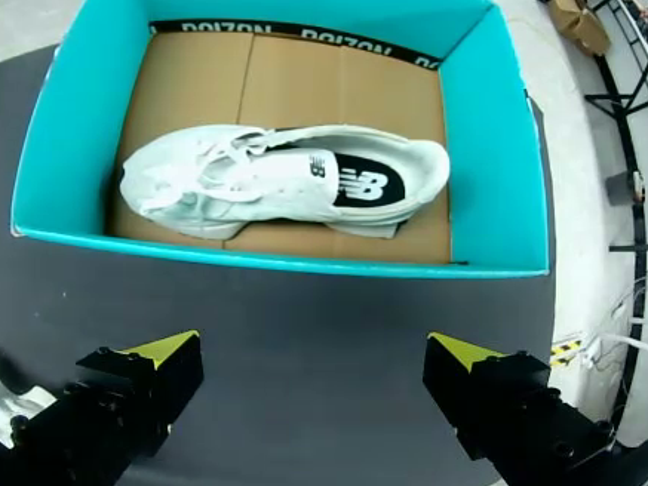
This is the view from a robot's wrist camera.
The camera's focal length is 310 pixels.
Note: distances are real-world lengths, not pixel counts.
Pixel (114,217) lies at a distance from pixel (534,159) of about 412 mm.
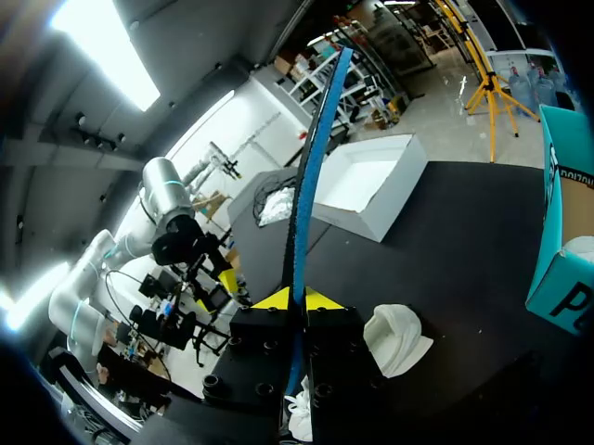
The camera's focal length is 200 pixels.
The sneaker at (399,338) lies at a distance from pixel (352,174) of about 634 mm.
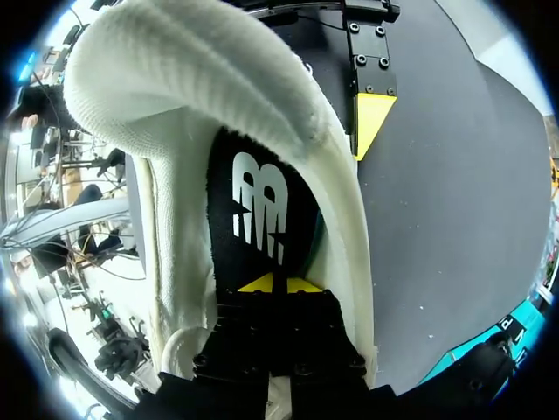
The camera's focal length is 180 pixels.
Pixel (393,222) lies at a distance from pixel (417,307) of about 91 mm.
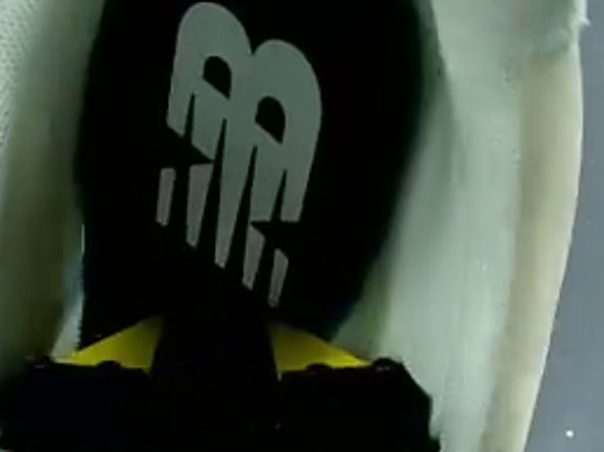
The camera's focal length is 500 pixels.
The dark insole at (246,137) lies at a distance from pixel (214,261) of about 26 mm.
